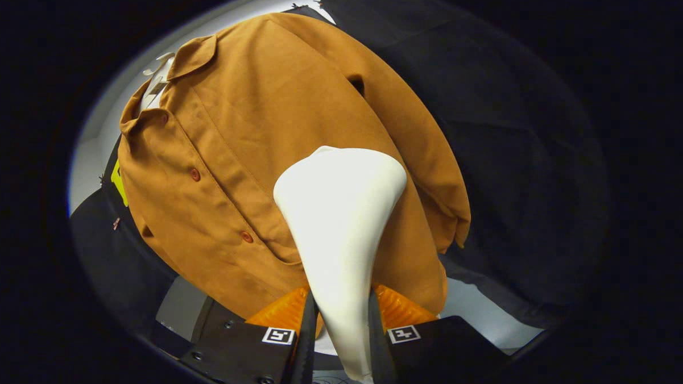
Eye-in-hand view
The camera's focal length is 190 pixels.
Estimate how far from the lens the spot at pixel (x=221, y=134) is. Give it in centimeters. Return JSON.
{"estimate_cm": 14.1}

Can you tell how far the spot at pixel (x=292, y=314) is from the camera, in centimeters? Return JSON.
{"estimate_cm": 8.3}

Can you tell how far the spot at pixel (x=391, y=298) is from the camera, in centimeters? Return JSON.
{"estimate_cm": 10.0}

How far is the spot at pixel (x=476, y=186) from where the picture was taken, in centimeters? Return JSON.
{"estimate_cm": 54.8}

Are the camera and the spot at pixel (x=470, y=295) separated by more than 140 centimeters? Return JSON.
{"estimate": false}

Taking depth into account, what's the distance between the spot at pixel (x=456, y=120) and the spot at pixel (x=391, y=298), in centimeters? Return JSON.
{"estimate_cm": 62.0}

